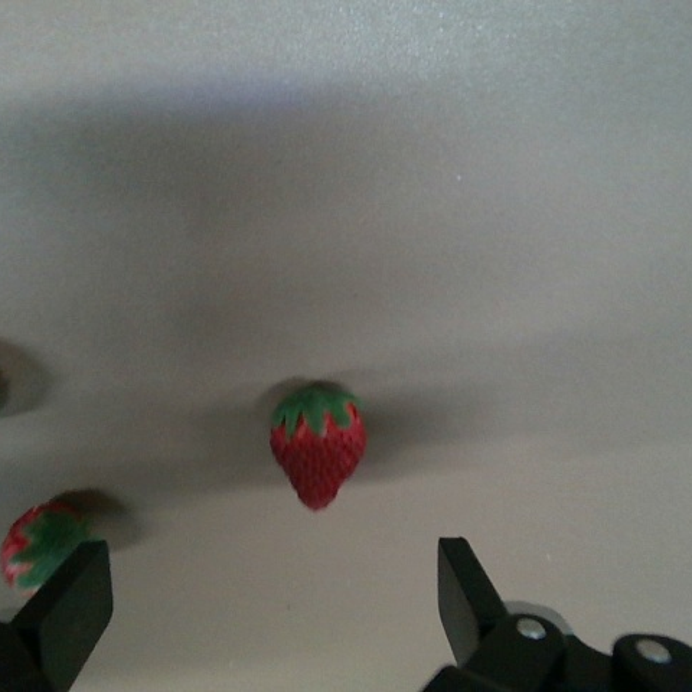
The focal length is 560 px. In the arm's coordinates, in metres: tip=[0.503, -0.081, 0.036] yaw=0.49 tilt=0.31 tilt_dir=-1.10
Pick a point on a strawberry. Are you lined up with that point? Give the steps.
Strawberry: at (319, 433)
Where the gripper would land: (282, 458)
Offset right in the image ≈ 0.014 m
Offset up in the image ≈ 0.023 m
Image right, in the arm's axes = (cos(yaw), sin(yaw)) = (cos(0.49), sin(0.49)) = (0.882, 0.471)
Image up, in the arm's axes = (-sin(yaw), cos(yaw)) = (-0.471, 0.882)
Move = offset right × image right + offset up × image up = 0.014 × (0.882, 0.471) + 0.023 × (-0.471, 0.882) = (0.002, 0.027) m
New position = tip + move = (0.503, -0.081) + (0.002, 0.027) = (0.505, -0.054) m
Distance to move = √(0.002² + 0.027²) = 0.027 m
Lined up (within 0.02 m)? 0.027 ≥ 0.02, so no
